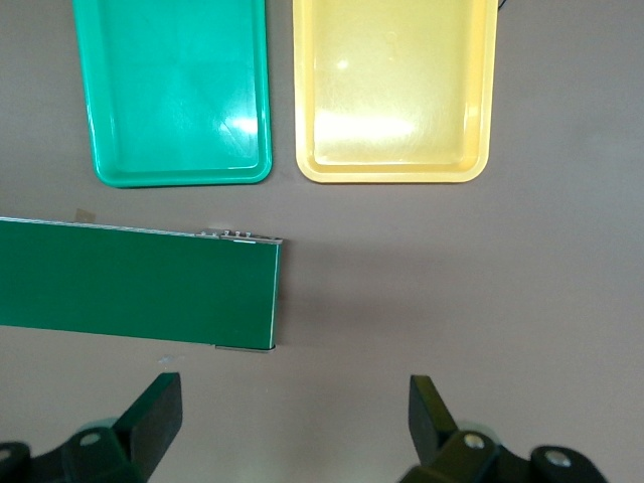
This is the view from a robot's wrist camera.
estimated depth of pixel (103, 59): 54.0 cm
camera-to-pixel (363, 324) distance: 60.1 cm
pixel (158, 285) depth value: 52.5 cm
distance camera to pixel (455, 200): 56.7 cm
